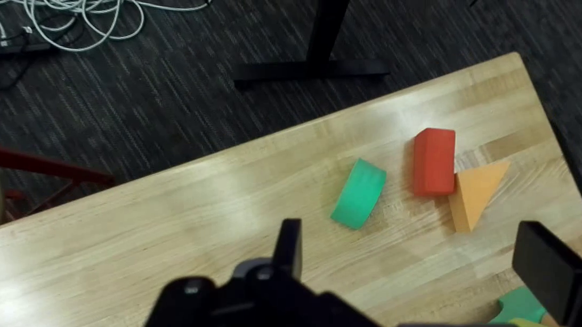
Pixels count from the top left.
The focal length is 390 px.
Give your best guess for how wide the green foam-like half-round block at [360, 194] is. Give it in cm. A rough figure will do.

Around 4 centimetres, I'd say.

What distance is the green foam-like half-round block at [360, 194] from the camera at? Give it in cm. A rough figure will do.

It's 44 centimetres away.

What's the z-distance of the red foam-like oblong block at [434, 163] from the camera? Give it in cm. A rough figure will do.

Roughly 45 centimetres from the viewpoint.

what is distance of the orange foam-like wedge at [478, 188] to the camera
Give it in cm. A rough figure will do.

Roughly 46 centimetres.

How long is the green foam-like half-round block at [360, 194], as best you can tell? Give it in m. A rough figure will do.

I'd put the green foam-like half-round block at [360, 194] at 0.08 metres.

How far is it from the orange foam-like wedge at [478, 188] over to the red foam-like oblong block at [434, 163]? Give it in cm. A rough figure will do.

Close to 6 centimetres.

